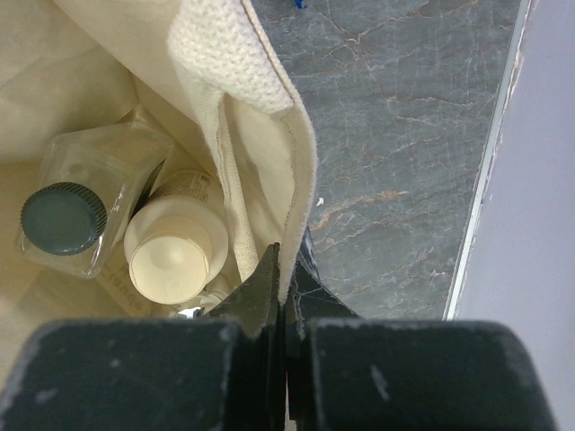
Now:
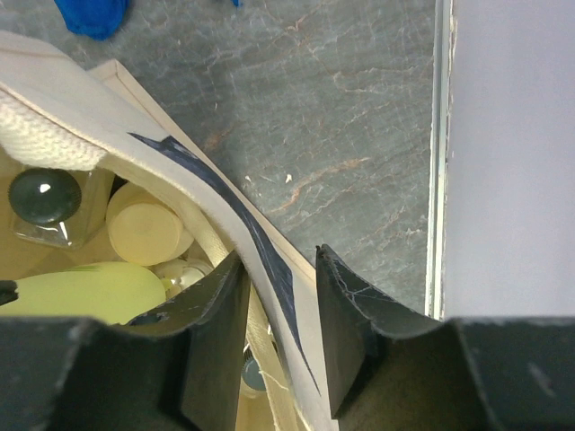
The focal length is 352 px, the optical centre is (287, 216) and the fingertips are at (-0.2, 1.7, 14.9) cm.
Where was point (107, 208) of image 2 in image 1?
[127, 229]
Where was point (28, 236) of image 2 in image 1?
[35, 259]
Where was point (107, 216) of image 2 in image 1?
[126, 240]
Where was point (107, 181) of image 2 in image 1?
[135, 197]
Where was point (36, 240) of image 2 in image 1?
[43, 264]
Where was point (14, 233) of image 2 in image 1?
[20, 253]
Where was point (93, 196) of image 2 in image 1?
[121, 216]
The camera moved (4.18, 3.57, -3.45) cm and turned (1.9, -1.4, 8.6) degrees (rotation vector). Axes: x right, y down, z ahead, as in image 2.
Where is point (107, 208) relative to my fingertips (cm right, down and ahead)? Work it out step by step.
Match in image 1: (127, 229)
Lens distortion: small
Without the rotation = (127, 229) rotated by (-1.9, 1.4, -8.6) degrees = (141, 263)
Disparity in y = 263 - 208 = 55 px
Pixels from centre = 263 - 216 = 47 px
Depth = (focal length · move down - pixels from centre · move ahead) / disparity = (352 · 3.57 - 47 · (-3.45)) / 55 = (1256.64 - (-162.15)) / 55 = 1418.79 / 55 = 25.8 cm
Right of the camera = (x - centre x) · depth / focal length = (107 - 287) · 25.8 / 352 = -13.2 cm
Down from the camera = (y - centre y) · depth / focal length = (208 - 216) · 25.8 / 352 = -0.6 cm
Offset = (right, down, depth) - fingertips = (-13.2, -0.6, 25.8) - (-0.2, 1.7, 14.9) = (-13.0, -2.3, 10.9) cm
Between the fingers? no
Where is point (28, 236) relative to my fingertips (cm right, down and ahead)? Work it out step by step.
Match in image 1: (35, 259)
Lens distortion: small
Without the rotation = (35, 259) rotated by (-1.9, 1.4, -8.6) degrees = (56, 306)
Disparity in y = 306 - 236 = 70 px
Pixels from centre = 306 - 216 = 90 px
Depth = (focal length · move down - pixels from centre · move ahead) / disparity = (352 · 3.57 - 90 · (-3.45)) / 70 = (1256.64 - (-310.5)) / 70 = 1567.14 / 70 = 22.4 cm
Right of the camera ≈ -16.7 cm
Down from the camera ≈ 1.3 cm
Offset = (right, down, depth) - fingertips = (-16.7, 1.3, 22.4) - (-0.2, 1.7, 14.9) = (-16.5, -0.4, 7.5) cm
Between the fingers? no
